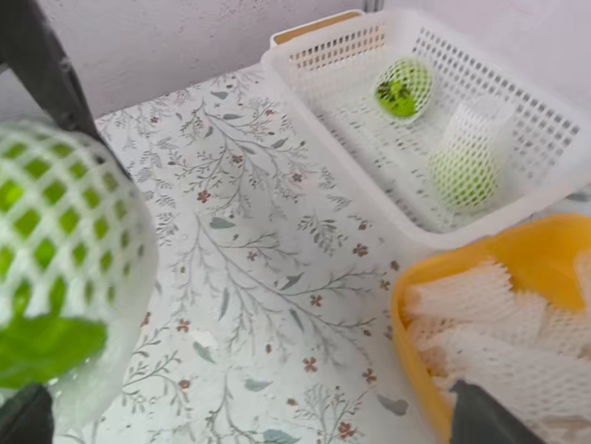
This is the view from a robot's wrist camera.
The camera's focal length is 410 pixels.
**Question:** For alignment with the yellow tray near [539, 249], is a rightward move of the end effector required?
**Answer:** yes

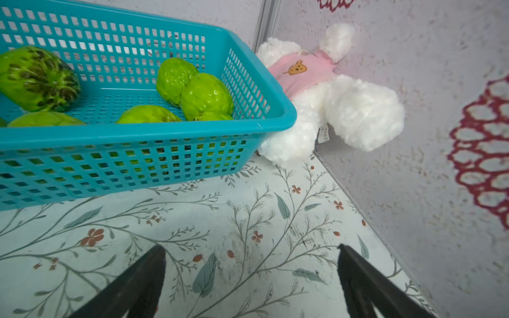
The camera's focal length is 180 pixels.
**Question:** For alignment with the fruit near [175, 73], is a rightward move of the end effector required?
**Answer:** no

